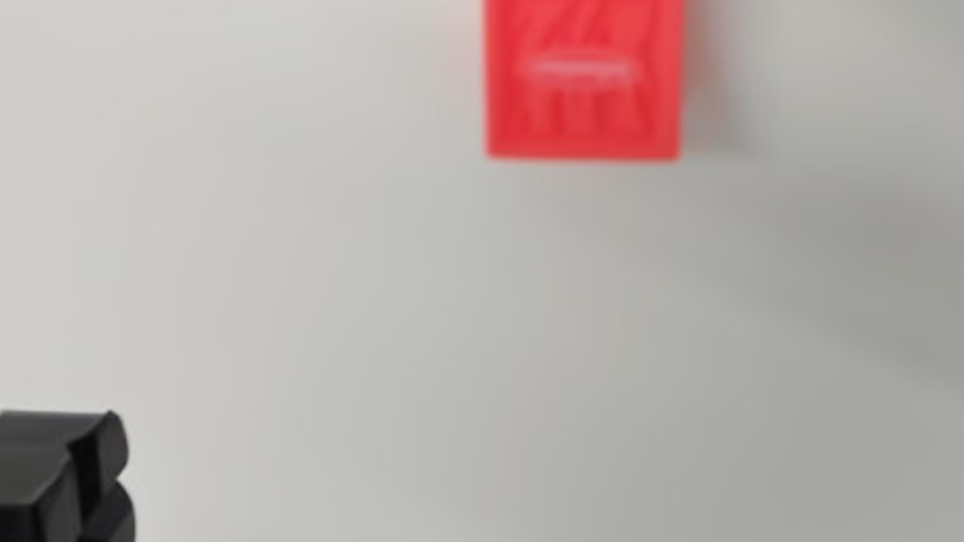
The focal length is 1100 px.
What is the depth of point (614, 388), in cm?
37.8
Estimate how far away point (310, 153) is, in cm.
35.6
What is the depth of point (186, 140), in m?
0.35
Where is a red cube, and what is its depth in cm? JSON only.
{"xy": [584, 25], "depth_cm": 29.4}
